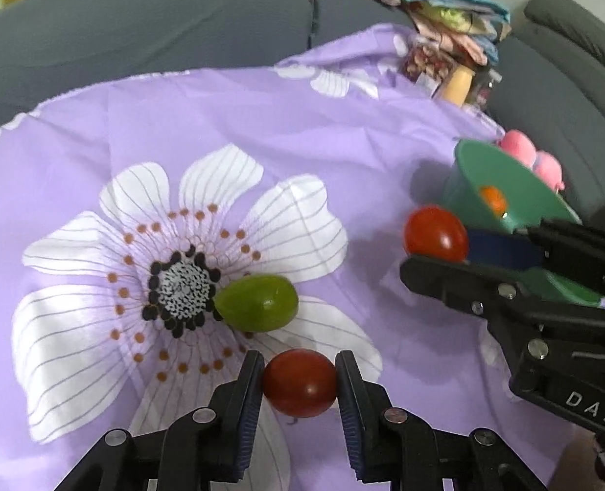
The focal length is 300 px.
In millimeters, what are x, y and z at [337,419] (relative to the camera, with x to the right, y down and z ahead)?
(20, 96, 147)

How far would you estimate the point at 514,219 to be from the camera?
31.0 cm

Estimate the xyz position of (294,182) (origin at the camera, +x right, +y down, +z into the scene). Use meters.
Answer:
(-0.005, -0.046, 0.215)

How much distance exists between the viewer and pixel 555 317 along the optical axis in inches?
2.67

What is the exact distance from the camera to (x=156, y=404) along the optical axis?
12.7 centimetres

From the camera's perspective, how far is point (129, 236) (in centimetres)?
15.5

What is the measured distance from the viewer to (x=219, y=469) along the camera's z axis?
0.058 metres

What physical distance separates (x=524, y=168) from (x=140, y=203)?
1.281ft

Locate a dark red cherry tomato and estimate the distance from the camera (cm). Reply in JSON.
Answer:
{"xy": [300, 389], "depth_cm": 9.7}

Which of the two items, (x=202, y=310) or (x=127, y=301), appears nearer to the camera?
(x=127, y=301)

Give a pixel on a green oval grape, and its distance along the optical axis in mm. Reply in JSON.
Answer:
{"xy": [257, 303], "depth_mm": 156}

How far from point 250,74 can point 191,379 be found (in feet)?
1.427

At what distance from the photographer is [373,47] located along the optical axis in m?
0.502

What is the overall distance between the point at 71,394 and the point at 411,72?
0.732 m

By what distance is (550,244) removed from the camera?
0.360 ft

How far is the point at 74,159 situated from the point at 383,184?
274 mm

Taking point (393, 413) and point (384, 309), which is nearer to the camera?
point (393, 413)

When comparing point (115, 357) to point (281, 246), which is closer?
point (115, 357)

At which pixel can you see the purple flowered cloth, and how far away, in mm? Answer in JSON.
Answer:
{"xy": [352, 152], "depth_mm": 303}

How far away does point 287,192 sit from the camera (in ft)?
0.681
